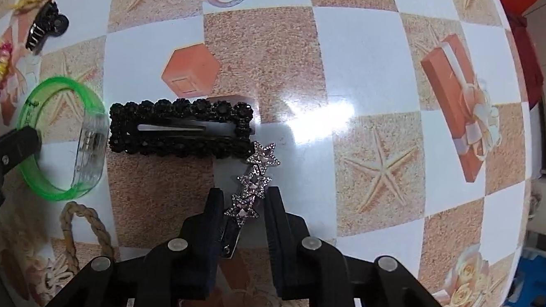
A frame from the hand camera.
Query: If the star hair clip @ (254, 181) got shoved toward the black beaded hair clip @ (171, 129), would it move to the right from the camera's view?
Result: no
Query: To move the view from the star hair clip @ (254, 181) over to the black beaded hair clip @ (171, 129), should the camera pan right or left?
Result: left
